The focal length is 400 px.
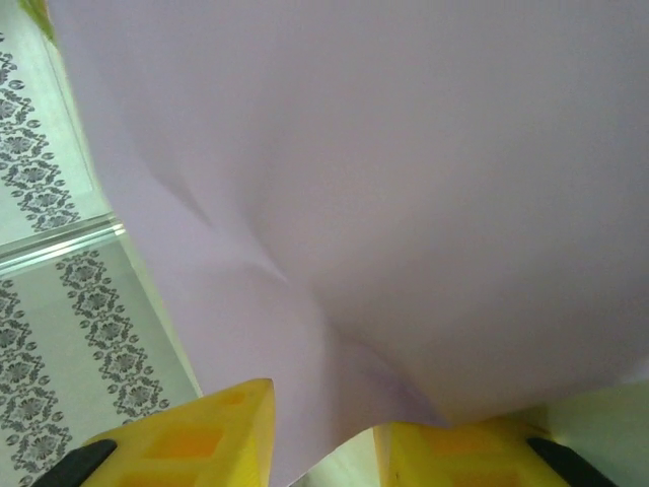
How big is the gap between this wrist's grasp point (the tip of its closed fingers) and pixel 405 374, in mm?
20

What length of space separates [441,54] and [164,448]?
8.2 cm

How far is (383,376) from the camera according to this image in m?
0.103

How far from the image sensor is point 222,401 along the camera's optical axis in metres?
0.078

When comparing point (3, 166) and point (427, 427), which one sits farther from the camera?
point (3, 166)

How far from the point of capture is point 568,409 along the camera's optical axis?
0.223ft

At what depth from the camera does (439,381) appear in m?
0.088

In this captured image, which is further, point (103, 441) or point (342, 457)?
point (342, 457)

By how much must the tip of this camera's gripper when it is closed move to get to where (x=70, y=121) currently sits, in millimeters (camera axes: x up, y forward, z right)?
(208, 445, -347)

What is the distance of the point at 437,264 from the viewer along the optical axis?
8.2 centimetres

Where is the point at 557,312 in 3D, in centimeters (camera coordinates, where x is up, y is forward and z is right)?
(-1.1, 6.7, 4.0)

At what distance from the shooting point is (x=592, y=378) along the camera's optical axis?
64mm

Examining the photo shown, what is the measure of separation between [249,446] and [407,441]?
0.026 m

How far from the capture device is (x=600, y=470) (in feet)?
0.210

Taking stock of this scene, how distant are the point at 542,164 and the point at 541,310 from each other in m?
0.025

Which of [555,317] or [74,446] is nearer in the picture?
[555,317]

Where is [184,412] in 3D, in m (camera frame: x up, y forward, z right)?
(-0.030, 0.073, -0.026)

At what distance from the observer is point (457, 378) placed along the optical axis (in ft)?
0.277

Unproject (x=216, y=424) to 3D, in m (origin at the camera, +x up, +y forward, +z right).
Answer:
(-0.031, 0.070, -0.019)

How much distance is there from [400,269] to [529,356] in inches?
1.21

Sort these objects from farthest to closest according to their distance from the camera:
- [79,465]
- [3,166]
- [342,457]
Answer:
[3,166] > [342,457] > [79,465]

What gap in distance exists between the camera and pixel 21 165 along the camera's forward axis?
0.553 metres

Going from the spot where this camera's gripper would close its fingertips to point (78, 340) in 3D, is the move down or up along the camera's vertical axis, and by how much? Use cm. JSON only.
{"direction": "down", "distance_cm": 11.4}

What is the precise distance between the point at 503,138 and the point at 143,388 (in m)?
0.686

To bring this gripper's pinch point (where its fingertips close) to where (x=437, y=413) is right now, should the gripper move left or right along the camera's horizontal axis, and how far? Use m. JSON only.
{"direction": "right", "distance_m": 0.020}

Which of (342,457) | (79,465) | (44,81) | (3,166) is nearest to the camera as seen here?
(79,465)

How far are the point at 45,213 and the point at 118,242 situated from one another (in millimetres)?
126
